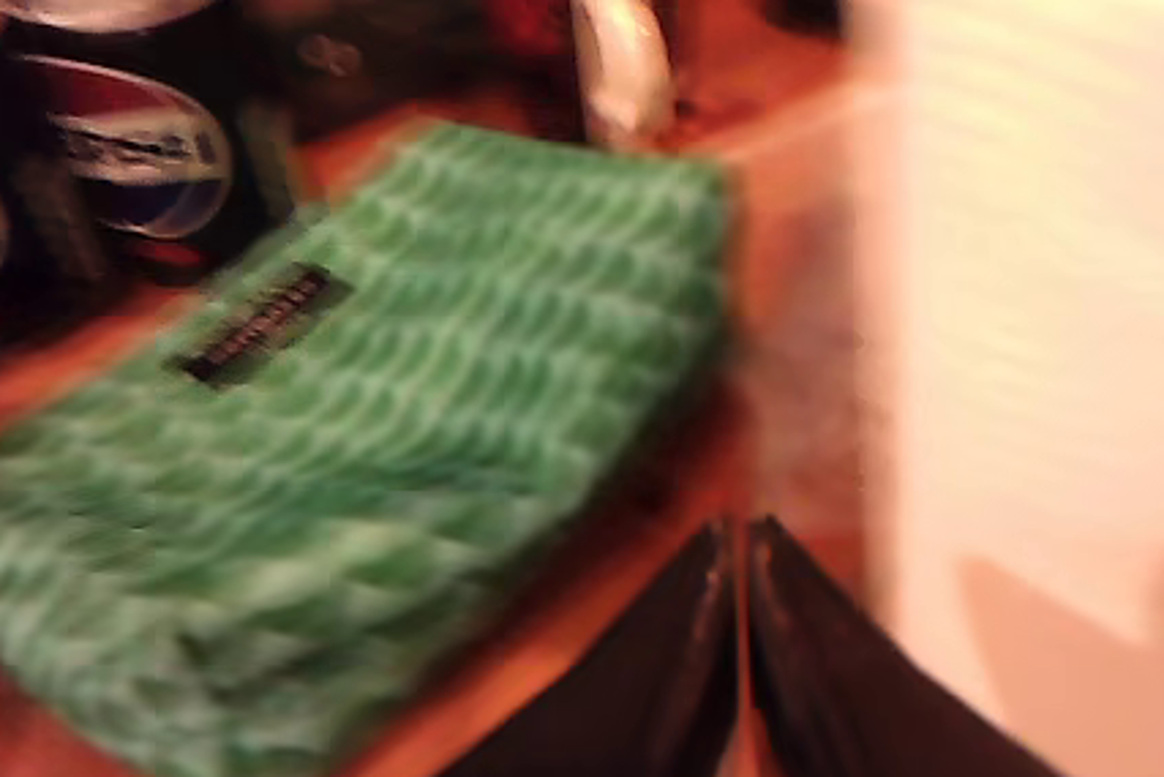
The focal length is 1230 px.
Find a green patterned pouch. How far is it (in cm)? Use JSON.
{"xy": [339, 410], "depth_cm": 35.2}
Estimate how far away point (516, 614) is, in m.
0.319
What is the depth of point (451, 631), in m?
0.289
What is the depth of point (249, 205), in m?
0.399
